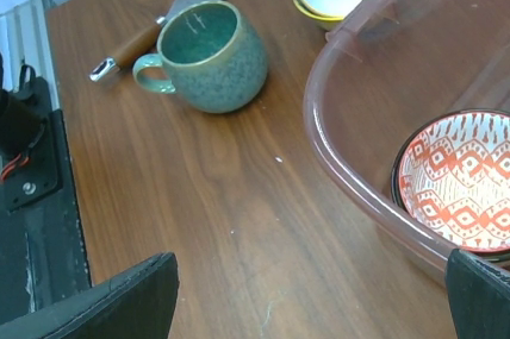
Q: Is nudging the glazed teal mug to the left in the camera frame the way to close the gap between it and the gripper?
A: No
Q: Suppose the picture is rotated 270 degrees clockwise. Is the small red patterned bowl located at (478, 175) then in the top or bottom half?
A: Top
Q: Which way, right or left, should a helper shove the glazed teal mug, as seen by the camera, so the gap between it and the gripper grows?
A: Left
